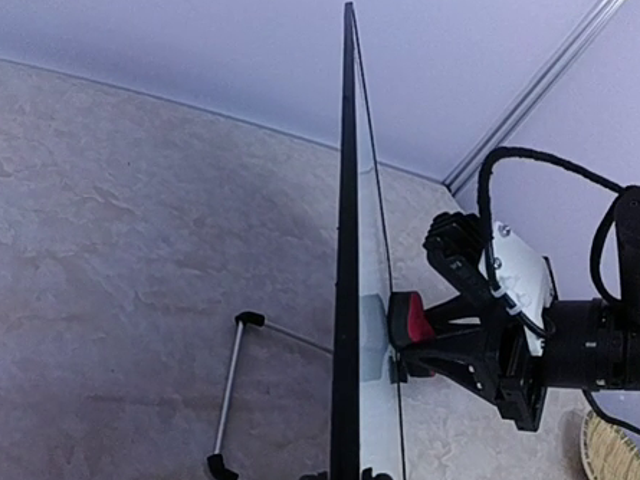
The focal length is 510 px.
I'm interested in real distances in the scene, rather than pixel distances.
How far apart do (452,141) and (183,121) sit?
0.541m

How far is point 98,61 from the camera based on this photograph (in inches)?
22.49

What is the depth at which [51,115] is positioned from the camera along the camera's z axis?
1.544 ft

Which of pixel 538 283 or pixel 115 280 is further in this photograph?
pixel 115 280

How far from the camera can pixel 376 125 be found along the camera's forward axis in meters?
0.841

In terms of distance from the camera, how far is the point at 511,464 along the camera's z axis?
1.591 ft

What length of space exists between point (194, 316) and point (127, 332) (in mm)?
64

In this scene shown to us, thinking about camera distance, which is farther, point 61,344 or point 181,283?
point 181,283

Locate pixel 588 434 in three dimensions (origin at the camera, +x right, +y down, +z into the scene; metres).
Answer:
(0.348, 0.253, 0.563)

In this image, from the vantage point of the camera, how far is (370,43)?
708 millimetres

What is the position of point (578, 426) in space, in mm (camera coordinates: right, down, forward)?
(362, 262, 618)

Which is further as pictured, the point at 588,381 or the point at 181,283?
the point at 181,283

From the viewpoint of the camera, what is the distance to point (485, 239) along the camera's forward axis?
256 mm

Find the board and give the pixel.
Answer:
(345,229)

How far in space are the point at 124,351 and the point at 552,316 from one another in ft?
0.950

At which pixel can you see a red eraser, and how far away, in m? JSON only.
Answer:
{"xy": [410, 318], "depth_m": 0.334}

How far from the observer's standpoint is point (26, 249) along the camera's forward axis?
1.151 ft

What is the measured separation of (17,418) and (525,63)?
923mm

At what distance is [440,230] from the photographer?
26.8 cm
